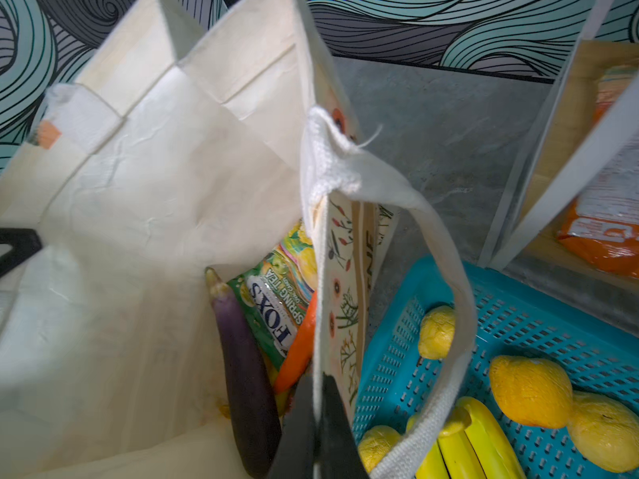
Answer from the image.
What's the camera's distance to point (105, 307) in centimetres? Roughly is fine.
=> 22 centimetres
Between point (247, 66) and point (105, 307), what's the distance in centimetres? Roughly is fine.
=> 21 centimetres
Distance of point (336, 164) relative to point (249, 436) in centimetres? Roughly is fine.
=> 25 centimetres
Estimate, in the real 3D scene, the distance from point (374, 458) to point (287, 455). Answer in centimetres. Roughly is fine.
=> 27 centimetres
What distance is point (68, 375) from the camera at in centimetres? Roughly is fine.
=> 20 centimetres
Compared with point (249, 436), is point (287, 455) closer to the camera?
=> yes
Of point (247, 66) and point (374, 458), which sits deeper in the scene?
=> point (374, 458)
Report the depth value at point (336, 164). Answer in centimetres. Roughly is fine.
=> 9 centimetres
